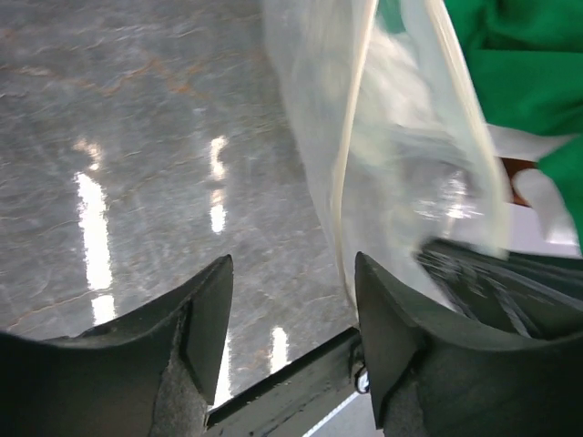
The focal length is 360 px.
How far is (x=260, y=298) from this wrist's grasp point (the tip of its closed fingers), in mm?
220

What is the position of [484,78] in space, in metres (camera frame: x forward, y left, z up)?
(0.391, -0.207, 0.156)

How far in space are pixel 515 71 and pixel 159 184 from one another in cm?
36.0

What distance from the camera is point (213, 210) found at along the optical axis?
29.2 cm

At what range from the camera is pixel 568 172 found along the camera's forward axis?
1.094 feet

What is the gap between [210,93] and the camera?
26.4cm

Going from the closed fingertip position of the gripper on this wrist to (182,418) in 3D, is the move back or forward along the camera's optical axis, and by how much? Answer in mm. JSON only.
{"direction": "back", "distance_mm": 63}

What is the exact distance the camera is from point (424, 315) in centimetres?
8.5

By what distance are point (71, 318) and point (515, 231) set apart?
2.489 ft

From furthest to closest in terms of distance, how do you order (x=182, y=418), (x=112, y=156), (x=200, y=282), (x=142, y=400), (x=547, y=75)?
(x=547, y=75) > (x=112, y=156) > (x=200, y=282) > (x=182, y=418) > (x=142, y=400)

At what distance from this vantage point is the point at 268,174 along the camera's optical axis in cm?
32.5

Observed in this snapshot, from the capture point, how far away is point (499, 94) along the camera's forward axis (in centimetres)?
37.7

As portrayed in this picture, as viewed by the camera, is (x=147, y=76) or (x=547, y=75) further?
(x=547, y=75)

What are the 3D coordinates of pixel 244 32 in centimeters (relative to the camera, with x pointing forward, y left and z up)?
(27.1, 4.0, 14.3)

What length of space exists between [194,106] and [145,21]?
5.9 centimetres

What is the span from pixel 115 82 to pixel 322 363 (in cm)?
40.5

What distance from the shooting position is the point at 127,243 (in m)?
0.247

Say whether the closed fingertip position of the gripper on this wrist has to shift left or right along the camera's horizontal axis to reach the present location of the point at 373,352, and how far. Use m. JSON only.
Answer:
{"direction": "right", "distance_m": 0.026}

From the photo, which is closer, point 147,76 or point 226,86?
point 147,76

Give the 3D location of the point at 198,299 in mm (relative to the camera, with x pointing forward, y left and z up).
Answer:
(98, 27, -22)

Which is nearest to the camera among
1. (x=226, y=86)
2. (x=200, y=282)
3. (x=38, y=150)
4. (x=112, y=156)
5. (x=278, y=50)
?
(x=200, y=282)

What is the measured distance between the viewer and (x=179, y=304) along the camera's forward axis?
0.093 metres

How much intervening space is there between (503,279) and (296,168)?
0.223 metres

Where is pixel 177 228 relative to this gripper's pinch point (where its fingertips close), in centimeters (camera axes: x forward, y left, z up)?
(12.3, 8.9, 1.2)

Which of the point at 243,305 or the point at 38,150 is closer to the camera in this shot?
the point at 38,150

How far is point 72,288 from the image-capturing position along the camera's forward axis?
0.747ft

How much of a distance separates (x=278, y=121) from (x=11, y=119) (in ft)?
0.629
